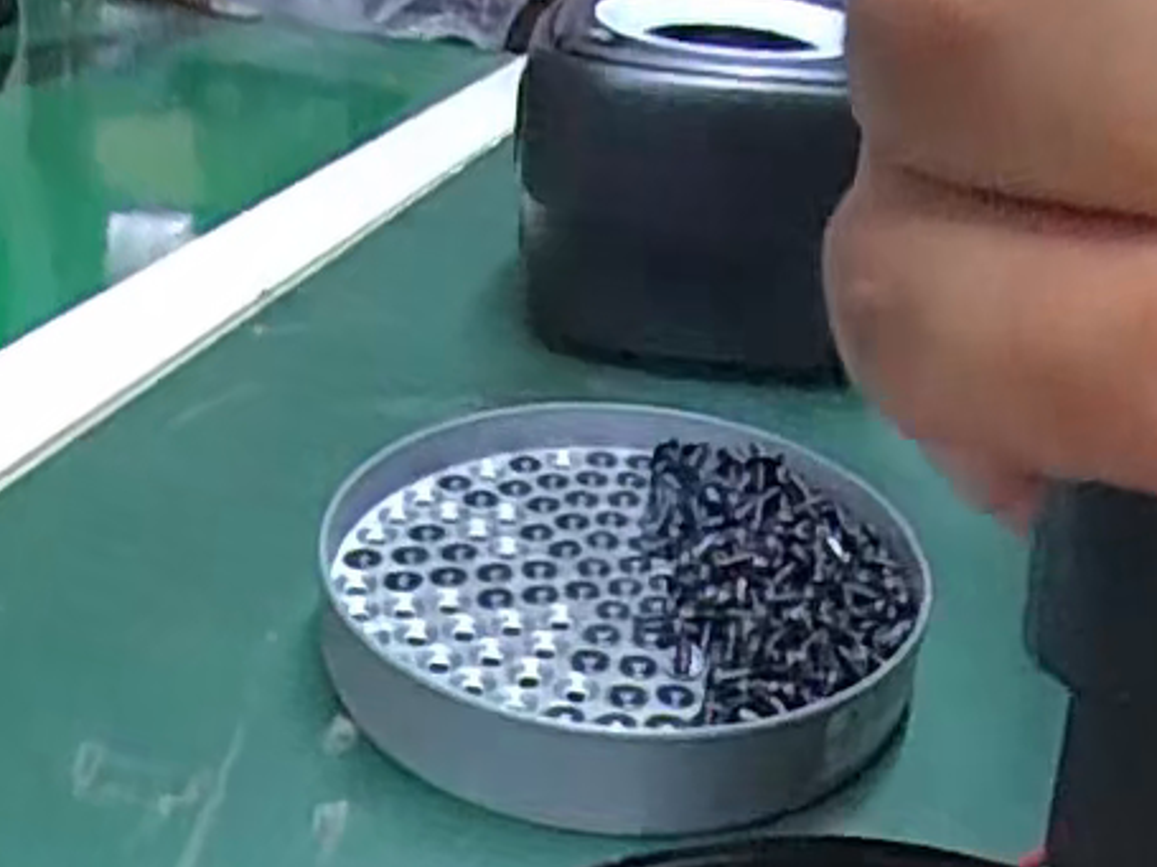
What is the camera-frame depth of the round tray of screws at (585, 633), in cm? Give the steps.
Edges: (319, 618), (929, 618)
Real size across the view ~ 11.9 cm
Size in pixels = 929 - 319 = 610 px
Focal length ~ 1470 px
Distance = focal length * real size / size in pixels = 1470 * 11.9 / 610 = 28.7 cm
